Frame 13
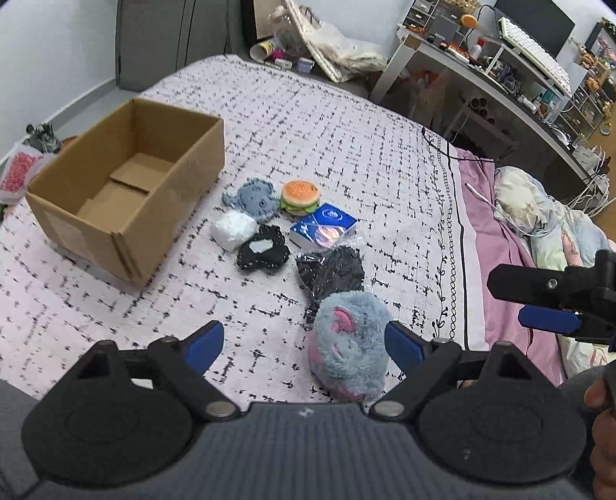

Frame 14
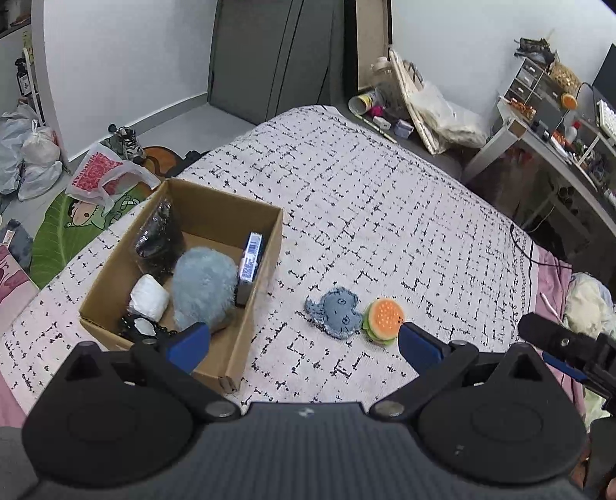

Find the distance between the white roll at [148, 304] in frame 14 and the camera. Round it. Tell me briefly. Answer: It's roughly 27 cm from the lens.
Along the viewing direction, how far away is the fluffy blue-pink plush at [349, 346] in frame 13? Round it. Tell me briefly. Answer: 22 cm from the camera.
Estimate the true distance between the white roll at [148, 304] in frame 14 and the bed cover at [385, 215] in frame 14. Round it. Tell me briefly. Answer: Best guess: 40 cm.
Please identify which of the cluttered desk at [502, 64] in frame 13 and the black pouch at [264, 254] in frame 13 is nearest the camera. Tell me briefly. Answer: The black pouch, I think.
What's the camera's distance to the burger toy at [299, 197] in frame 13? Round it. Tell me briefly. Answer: 34 cm.
